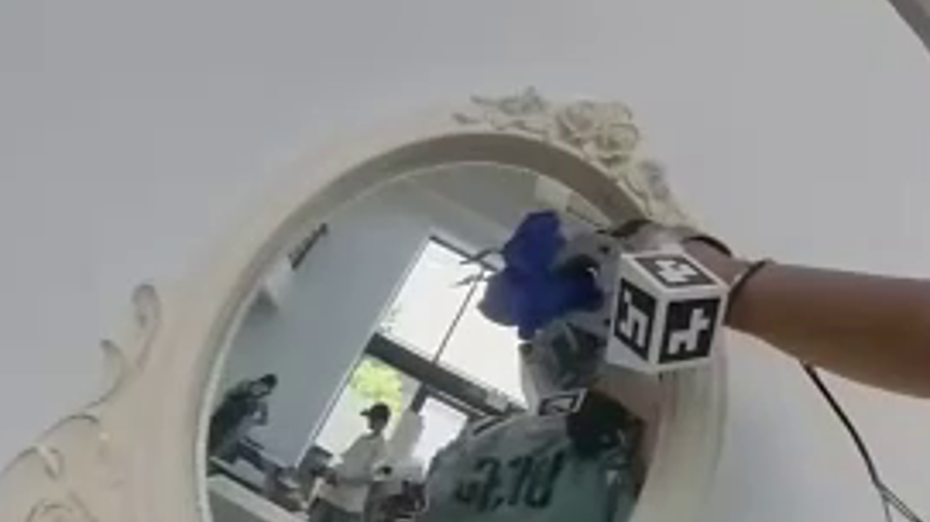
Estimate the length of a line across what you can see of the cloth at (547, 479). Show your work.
Actual span ≈ 21.2 cm
Opposite edges: (427, 487), (632, 474)
Apparent span = √((632 − 427)² + (487 − 474)²) = 205 px
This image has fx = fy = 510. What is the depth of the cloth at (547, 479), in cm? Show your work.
Distance from the camera = focal length × actual span / apparent span = 510 × 21.2 / 205 = 52.7 cm
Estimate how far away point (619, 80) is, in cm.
65.5
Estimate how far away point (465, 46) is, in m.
0.59
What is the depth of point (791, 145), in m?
0.73
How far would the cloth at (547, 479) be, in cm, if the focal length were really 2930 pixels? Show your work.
Distance from the camera = focal length × actual span / apparent span = 2930 × 21.2 / 205 = 303.0 cm
